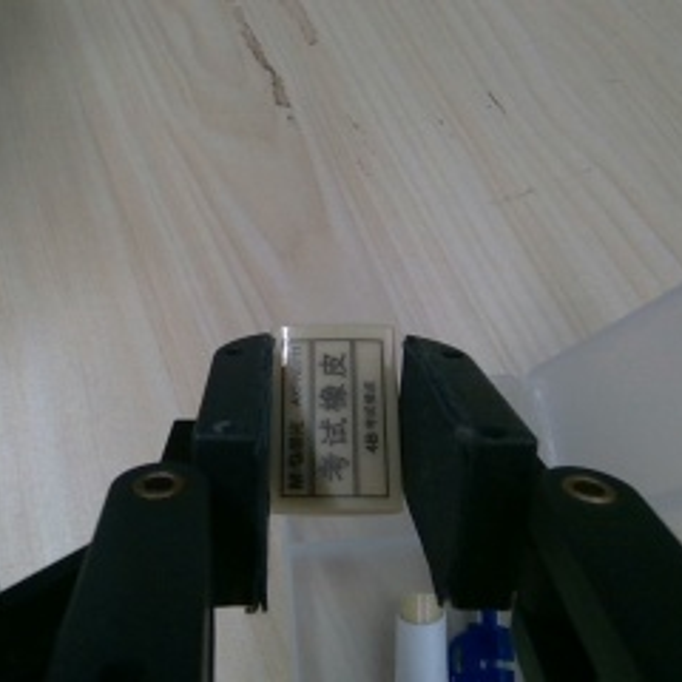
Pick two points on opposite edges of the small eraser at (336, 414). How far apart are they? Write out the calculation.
Actual size ≈ 2.9 cm
Endpoints: (336, 325), (336, 512)
Size in the image = 512 − 325 = 187 px
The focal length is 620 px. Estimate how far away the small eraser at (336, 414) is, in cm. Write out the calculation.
Distance from the camera = focal length × actual size / size in the image = 620 × 2.9 / 187 = 9.6 cm
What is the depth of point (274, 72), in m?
0.25
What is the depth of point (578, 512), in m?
0.06
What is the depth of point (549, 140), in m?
0.24
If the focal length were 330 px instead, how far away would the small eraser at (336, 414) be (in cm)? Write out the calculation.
Distance from the camera = focal length × actual size / size in the image = 330 × 2.9 / 187 = 5.1 cm
